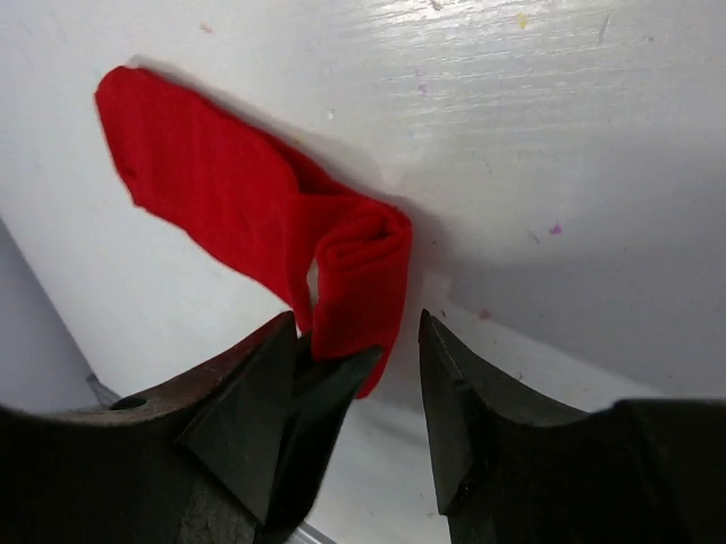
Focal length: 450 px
If I'm looking through this camera, how far away is the red sock located at <216, 181>? Roughly 19.8 cm
Range to the surface at <604, 268>? Roughly 11.9 cm
Where along the depth axis is the surface at <140, 185>, counting from the camera? Roughly 23.7 cm
What depth would a depth sensor at the camera report for the surface at <348, 43>? Roughly 13.4 cm
Find the distance between the surface at <383, 305> and the camera. Roughly 15.2 cm
